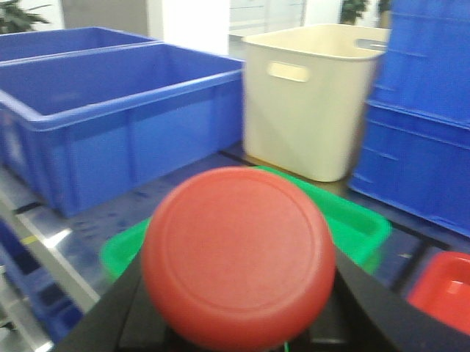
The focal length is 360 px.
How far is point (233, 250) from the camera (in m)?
0.07
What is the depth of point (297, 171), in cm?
68.3
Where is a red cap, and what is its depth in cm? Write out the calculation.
Position in the image: (239, 257)
Edge pixels: (142, 259), (335, 259)
Size in pixels = 335 - 142 = 193 px
Actual size ≈ 4.1 cm
Distance = focal length × actual size / size in pixels = 360 × 4.1 / 193 = 7.6 cm
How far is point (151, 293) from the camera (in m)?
0.07
